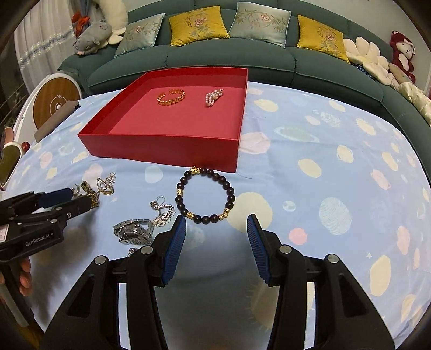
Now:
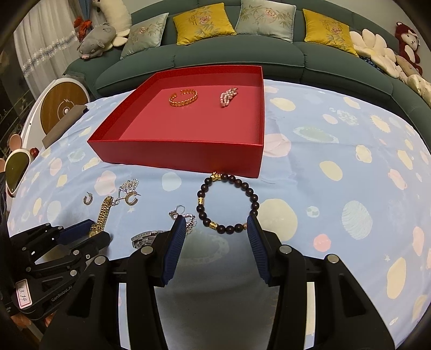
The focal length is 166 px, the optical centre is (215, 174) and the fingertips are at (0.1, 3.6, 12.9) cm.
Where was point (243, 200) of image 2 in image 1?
[220, 193]
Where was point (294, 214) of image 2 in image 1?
[269, 207]
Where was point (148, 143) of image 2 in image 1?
[133, 137]
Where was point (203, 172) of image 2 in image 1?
[183, 165]
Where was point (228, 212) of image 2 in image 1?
[205, 203]
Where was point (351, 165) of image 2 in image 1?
[331, 164]
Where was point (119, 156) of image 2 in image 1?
[107, 150]
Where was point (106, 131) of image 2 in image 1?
[97, 126]
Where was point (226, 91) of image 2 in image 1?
[211, 92]
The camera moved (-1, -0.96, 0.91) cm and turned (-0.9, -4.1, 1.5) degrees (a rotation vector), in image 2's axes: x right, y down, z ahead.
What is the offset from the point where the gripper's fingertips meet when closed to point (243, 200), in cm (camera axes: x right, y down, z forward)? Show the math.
Match in image 1: (220, 193)
Lens distortion: small
Without the rotation = (220, 193) rotated by (0.9, 4.1, -1.5) degrees = (232, 190)
Parallax in x = 232 - 243 = -11 px
Pixels from centre = 232 - 215 = 17 px
Depth = (focal length × move right - pixels from centre × move ahead) / parallax = (166 × (-1) - 17 × 0.91) / (-11) = (-166 - 15.47) / (-11) = -181.47 / (-11) = 16.5 cm
Right of the camera = (x - centre x) × depth / focal length = (243 - 215) × 16.5 / 166 = 2.8 cm
Down from the camera = (y - centre y) × depth / focal length = (200 - 174) × 16.5 / 166 = 2.6 cm
From the fingertips = (right, down, depth) - fingertips = (2.8, 2.6, 16.5) - (0.1, 3.6, 12.9) = (2.7, -1.0, 3.6) cm
Between the fingers? no
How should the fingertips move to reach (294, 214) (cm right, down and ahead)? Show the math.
Match in image 1: (269, 207)
Lens distortion: too large to triangulate
Depth ≈ 14.5 cm
Right of the camera ≈ 7.6 cm
Down from the camera ≈ 3.8 cm
From the fingertips = (right, down, depth) - fingertips = (7.6, 3.8, 14.5) - (0.1, 3.6, 12.9) = (7.5, 0.2, 1.6) cm
Between the fingers? no
